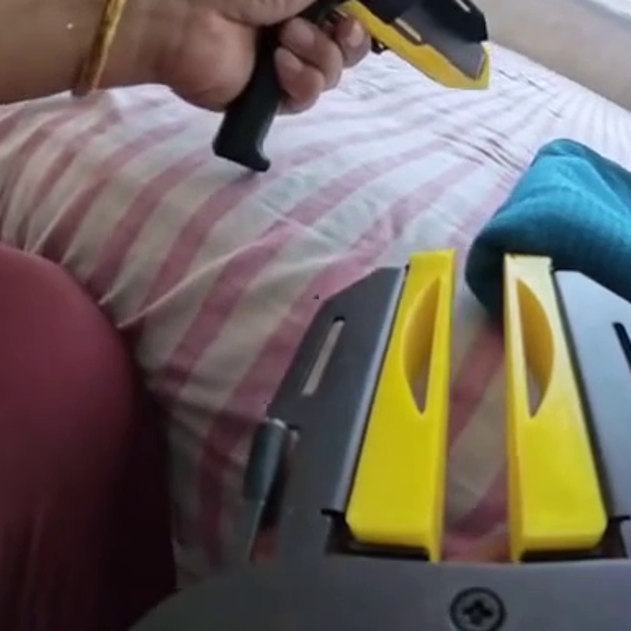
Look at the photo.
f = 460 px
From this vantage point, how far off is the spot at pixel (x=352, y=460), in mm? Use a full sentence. The spot at pixel (x=352, y=460) has a depth from the camera of 75 millimeters.
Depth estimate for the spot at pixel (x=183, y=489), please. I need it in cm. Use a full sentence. Seen from the camera, the spot at pixel (x=183, y=489) lies at a depth of 24.9 centimeters.
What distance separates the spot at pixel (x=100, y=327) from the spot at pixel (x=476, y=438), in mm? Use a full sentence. The vector from the spot at pixel (x=100, y=327) to the spot at pixel (x=476, y=438) has a length of 174 millimeters.
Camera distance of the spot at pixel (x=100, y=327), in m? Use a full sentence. Along the camera's viewing axis, the spot at pixel (x=100, y=327) is 0.210 meters out.
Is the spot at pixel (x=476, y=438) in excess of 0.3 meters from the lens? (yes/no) No.
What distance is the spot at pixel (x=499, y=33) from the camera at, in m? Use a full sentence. The spot at pixel (x=499, y=33) appears at a camera distance of 1.786 meters.
